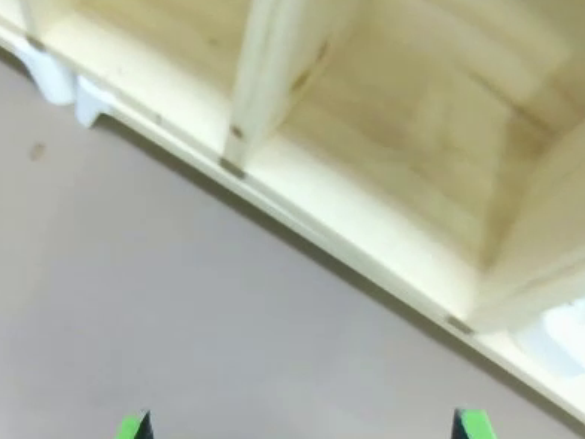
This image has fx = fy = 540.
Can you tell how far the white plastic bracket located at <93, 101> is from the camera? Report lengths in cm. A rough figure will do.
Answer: From where the picture was taken, the white plastic bracket located at <93, 101> is about 37 cm away.
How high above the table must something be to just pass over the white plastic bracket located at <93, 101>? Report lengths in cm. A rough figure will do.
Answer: The top of the white plastic bracket located at <93, 101> is 6 cm above the table.
